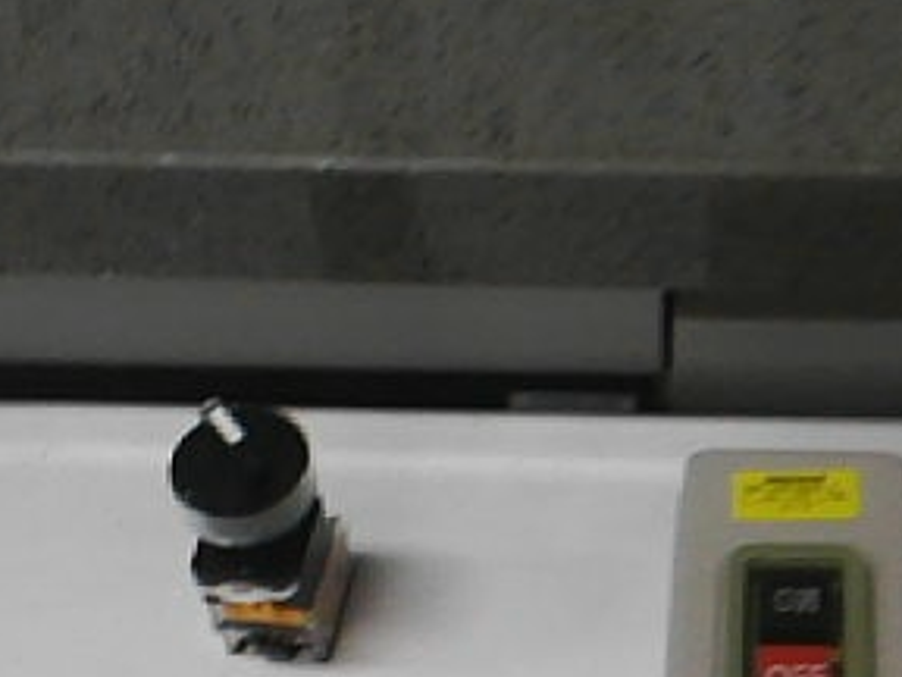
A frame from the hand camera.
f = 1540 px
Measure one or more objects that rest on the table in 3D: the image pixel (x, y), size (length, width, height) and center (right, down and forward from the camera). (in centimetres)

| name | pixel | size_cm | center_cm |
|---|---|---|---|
| black rotary switch | [270, 568] | [3.4, 3.3, 7.7] | [-4.6, 5.3, 39.5] |

